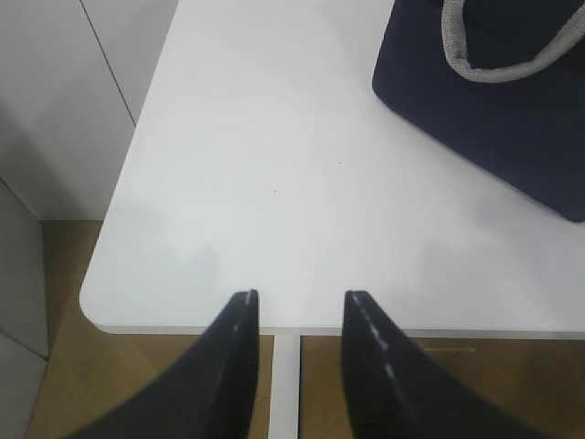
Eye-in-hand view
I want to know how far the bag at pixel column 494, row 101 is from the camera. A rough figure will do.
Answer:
The bag at pixel column 494, row 101 sits 33 cm from the camera.
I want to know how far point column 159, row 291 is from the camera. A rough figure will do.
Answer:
Point column 159, row 291 sits 32 cm from the camera.
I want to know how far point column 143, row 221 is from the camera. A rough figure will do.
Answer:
Point column 143, row 221 sits 36 cm from the camera.
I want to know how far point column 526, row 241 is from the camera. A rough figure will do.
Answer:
Point column 526, row 241 sits 34 cm from the camera.
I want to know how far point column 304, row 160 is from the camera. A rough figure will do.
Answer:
Point column 304, row 160 sits 40 cm from the camera.
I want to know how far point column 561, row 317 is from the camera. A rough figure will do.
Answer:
Point column 561, row 317 sits 30 cm from the camera.
